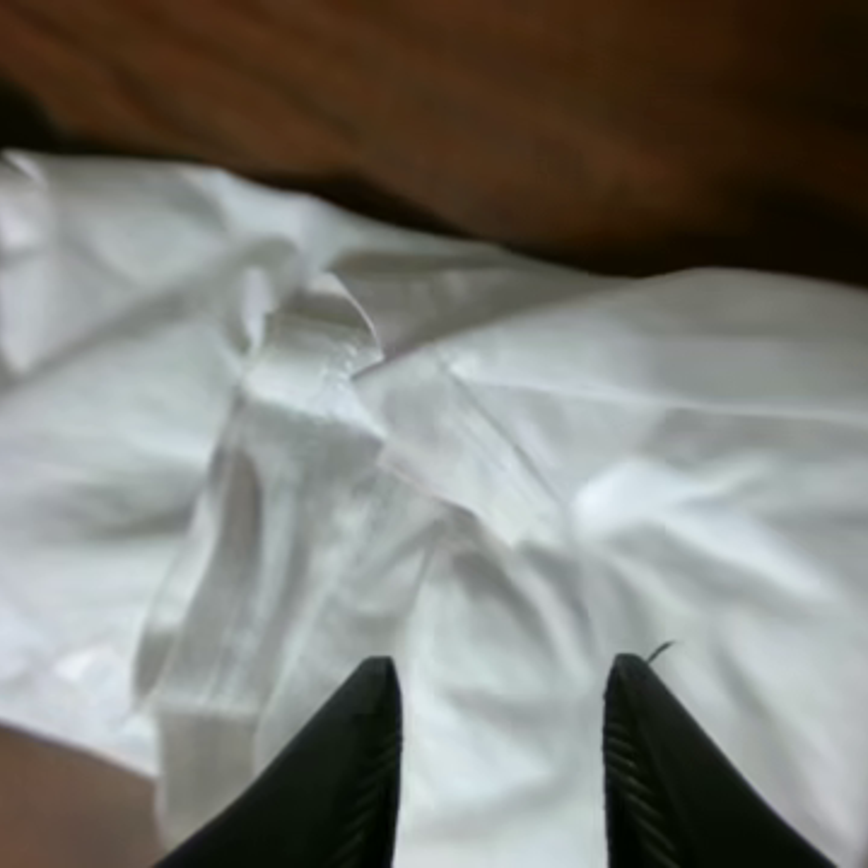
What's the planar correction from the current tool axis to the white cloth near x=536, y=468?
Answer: right by 0.8 cm, down by 2.1 cm
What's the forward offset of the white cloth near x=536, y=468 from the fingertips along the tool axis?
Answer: ~10.6 cm
